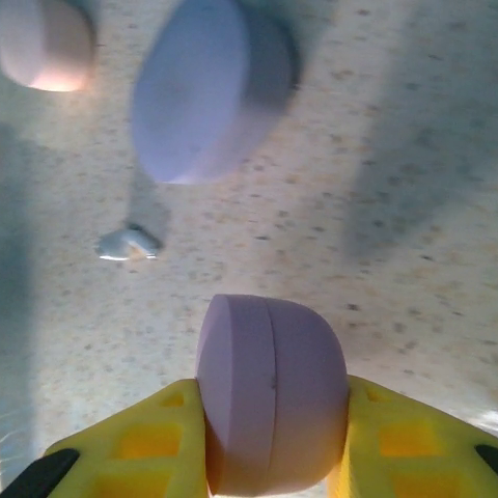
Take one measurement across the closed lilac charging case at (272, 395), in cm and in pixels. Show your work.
Real size ~ 2.9 cm
Edge pixels: (200, 395), (347, 395)
Apparent size = 347 - 200 = 147 px
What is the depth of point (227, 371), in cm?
7.4
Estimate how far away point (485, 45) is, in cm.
8.6
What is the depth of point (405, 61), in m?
0.097
